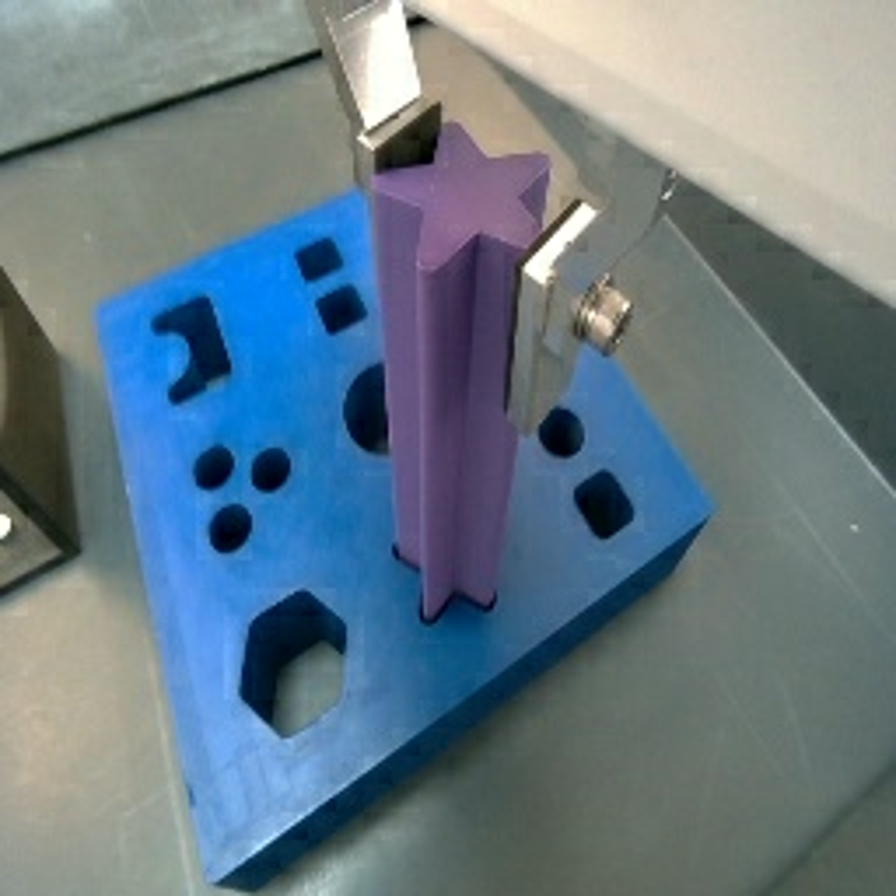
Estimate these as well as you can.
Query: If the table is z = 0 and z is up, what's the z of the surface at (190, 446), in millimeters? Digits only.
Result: 49
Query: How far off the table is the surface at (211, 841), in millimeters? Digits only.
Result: 49
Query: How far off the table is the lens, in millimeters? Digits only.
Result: 264
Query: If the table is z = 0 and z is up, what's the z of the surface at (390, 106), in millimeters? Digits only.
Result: 195
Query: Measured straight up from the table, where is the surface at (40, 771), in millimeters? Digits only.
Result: 0
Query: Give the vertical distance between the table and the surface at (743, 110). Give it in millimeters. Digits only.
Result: 223
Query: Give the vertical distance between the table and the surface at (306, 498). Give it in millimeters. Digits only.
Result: 49
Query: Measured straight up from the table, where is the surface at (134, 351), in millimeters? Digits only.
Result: 48
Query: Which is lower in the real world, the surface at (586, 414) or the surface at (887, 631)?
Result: surface at (887, 631)
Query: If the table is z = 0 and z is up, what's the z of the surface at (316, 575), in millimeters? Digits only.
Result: 49
